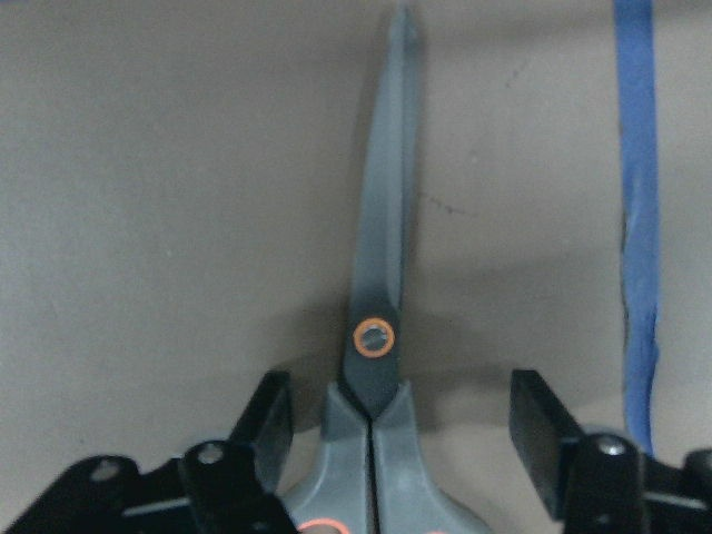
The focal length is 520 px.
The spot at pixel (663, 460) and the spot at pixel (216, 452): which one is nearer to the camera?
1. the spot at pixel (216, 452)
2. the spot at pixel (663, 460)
1. the spot at pixel (216, 452)
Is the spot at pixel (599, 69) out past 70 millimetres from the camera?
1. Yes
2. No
1. Yes
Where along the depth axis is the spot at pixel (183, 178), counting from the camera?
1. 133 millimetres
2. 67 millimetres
1. 133 millimetres
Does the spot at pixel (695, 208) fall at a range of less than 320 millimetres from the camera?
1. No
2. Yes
2. Yes
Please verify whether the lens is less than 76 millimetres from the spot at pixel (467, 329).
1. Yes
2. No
2. No
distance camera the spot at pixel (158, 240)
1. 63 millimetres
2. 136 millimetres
2. 136 millimetres
